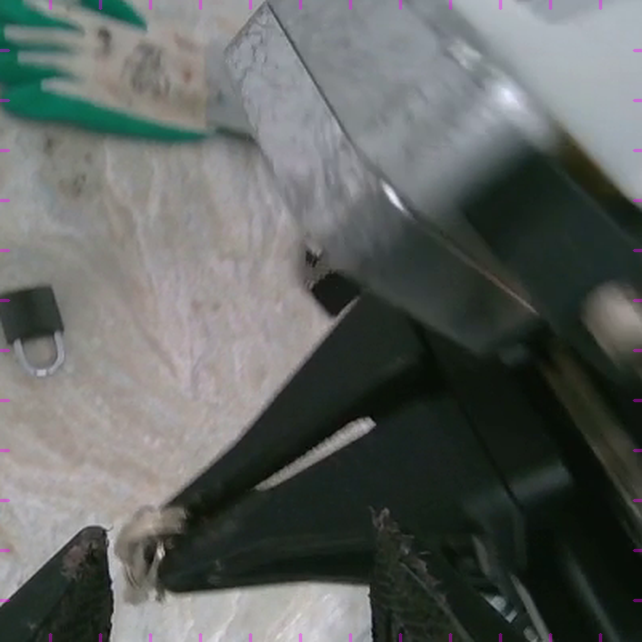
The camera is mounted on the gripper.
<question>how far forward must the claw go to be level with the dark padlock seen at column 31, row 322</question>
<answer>240 mm</answer>
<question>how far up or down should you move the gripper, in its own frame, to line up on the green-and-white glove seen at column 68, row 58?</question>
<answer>up: 50 mm</answer>
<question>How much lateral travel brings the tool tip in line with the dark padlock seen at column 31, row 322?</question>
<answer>left: 114 mm</answer>
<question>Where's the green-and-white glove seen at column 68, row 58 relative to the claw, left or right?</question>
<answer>left</answer>
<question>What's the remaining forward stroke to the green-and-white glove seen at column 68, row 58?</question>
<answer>369 mm</answer>
